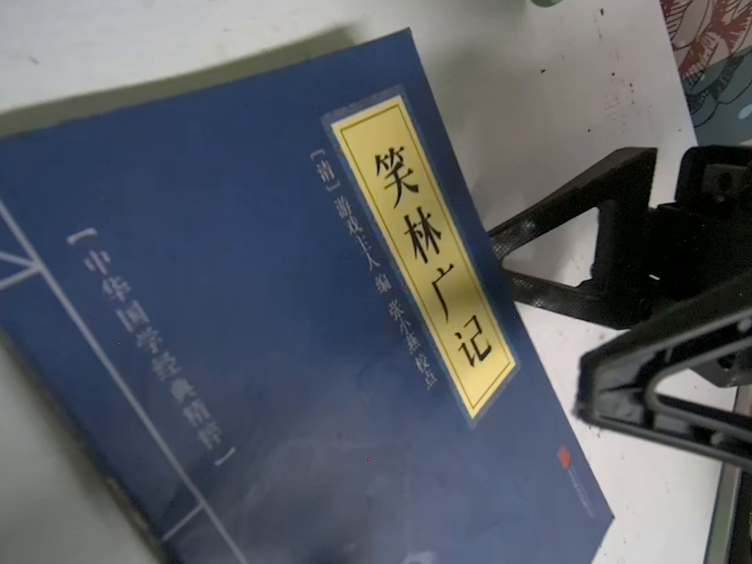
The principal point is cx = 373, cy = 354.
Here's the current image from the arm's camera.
Where in 3D space is the angled navy book, relative to the camera? Use the camera axes x right, y up, z forward and give the answer in centimetres. -3.1, 1.8, 9.8
where is the yellow label relative to the camera? answer as x, y, z in centimetres, using x right, y up, z forward. 0.1, 5.5, 13.1
